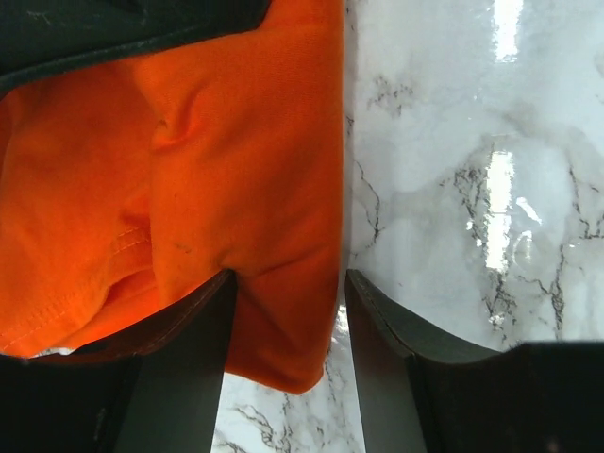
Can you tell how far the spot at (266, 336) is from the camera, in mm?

About 151 millimetres.

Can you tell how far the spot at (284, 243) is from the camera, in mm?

About 139 millimetres.

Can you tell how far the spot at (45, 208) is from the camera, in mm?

About 159 millimetres.

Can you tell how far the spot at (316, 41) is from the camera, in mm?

About 115 millimetres.

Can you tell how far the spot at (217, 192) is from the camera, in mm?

About 129 millimetres.

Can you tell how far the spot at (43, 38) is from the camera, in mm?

About 96 millimetres.

